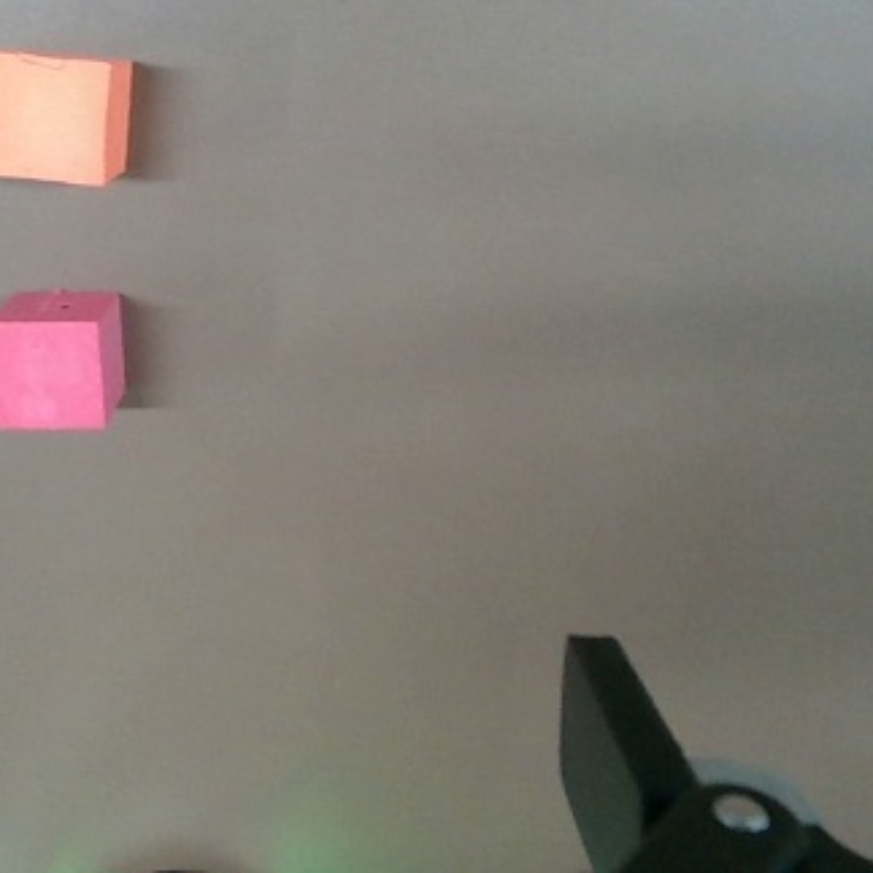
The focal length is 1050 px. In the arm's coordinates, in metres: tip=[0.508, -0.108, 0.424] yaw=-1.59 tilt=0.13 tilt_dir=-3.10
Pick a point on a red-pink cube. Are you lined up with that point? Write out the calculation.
Red-pink cube: pixel (52, 341)
Spot straight below the gripper: (296, 245)
Error right in the picture ≈ -0.126 m
Error up in the picture ≈ -0.037 m
Picture right, in the arm's axes = (cos(yaw), sin(yaw)) = (cos(-1.59), sin(-1.59)) = (-0.019, -1.000)
Picture up, in the arm's axes = (-sin(yaw), cos(yaw)) = (1.000, -0.019)
Move = error right * picture right + error up * picture up = -0.126 * (-0.019, -1.000) + (-0.037) * (1.000, -0.019) = (-0.035, 0.127) m
Target = tip + move = (0.508, -0.108) + (-0.035, 0.127) = (0.473, 0.019) m
Distance to move = sqrt((-0.035)^2 + 0.127^2) = 0.132 m
Lined up (within 0.02 m)? 0.132 >= 0.02, so no
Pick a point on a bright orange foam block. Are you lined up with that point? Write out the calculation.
Bright orange foam block: pixel (52, 109)
Spot straight below the gripper: (296, 245)
Error right in the picture ≈ -0.116 m
Error up in the picture ≈ 0.081 m
Picture right, in the arm's axes = (cos(yaw), sin(yaw)) = (cos(-1.59), sin(-1.59)) = (-0.019, -1.000)
Picture up, in the arm's axes = (-sin(yaw), cos(yaw)) = (1.000, -0.019)
Move = error right * picture right + error up * picture up = -0.116 * (-0.019, -1.000) + 0.081 * (1.000, -0.019) = (0.083, 0.114) m
Target = tip + move = (0.508, -0.108) + (0.083, 0.114) = (0.591, 0.006) m
Distance to move = sqrt(0.083^2 + 0.114^2) = 0.141 m
Lined up (within 0.02 m)? 0.141 >= 0.02, so no
